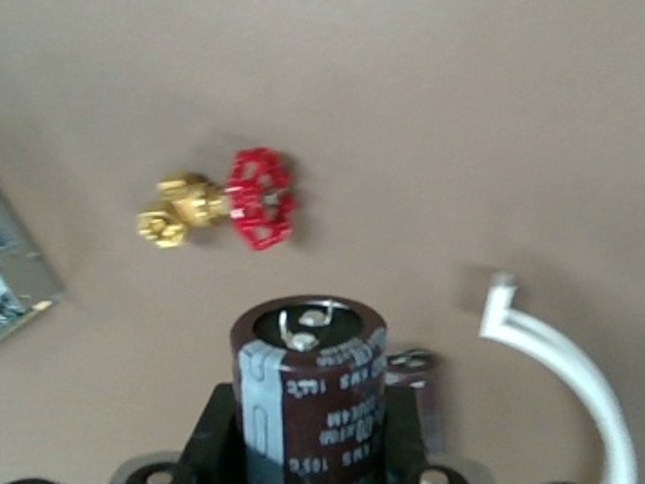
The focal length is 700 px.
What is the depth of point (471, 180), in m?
0.35
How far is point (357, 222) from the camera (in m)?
0.37
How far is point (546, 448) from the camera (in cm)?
36.7
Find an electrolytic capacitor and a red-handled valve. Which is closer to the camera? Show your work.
Electrolytic capacitor: pixel (312, 428), depth ≈ 12.6 cm
Red-handled valve: pixel (240, 203), depth ≈ 32.9 cm
Compare the depths: 12.6 < 32.9
Closer to the camera: electrolytic capacitor
